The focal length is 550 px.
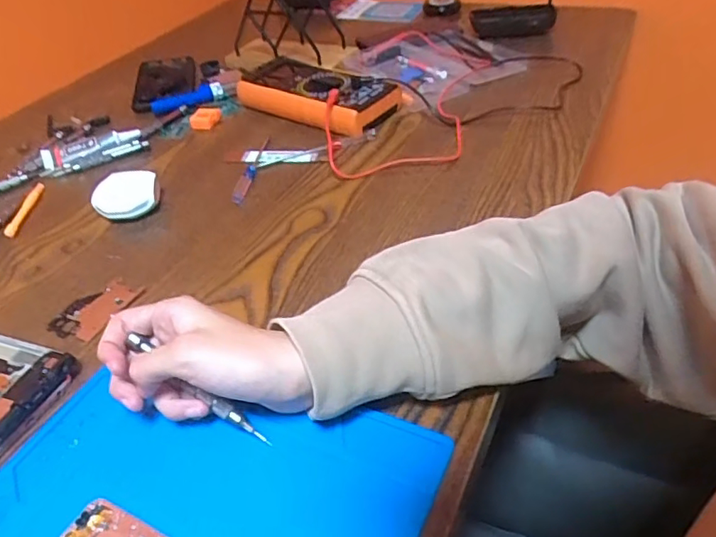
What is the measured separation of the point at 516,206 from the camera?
46.4 cm

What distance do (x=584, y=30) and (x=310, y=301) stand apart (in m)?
0.578

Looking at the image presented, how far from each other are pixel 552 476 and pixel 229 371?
0.378 metres

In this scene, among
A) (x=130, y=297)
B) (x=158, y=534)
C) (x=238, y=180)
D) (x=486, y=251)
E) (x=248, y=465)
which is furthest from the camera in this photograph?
(x=238, y=180)

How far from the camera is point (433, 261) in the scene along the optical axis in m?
0.331

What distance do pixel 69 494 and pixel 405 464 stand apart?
0.183m

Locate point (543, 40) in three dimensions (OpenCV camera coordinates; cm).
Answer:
(23.2, -28.5, 70.1)

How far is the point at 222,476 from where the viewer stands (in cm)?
29.6

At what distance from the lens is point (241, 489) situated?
11.50 inches

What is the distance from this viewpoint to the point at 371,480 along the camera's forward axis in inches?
11.58

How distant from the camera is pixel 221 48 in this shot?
0.931 metres

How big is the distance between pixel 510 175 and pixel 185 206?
0.298 m

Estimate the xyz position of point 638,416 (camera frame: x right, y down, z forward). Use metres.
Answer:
(0.236, 0.125, 0.469)

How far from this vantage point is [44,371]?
1.130 feet

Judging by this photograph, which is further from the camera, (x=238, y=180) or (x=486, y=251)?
(x=238, y=180)

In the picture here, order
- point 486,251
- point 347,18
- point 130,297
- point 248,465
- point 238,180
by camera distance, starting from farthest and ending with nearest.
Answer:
1. point 347,18
2. point 238,180
3. point 130,297
4. point 486,251
5. point 248,465

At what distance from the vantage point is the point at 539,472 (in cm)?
52.9

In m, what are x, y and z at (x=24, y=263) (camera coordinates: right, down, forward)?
(-0.287, -0.004, 0.465)

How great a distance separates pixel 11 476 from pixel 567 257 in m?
0.346

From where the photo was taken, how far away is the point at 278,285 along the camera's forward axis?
0.412 meters

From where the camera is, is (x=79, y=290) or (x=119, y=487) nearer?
(x=119, y=487)

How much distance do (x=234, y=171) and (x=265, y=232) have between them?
0.380ft

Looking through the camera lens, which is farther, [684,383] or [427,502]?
[684,383]
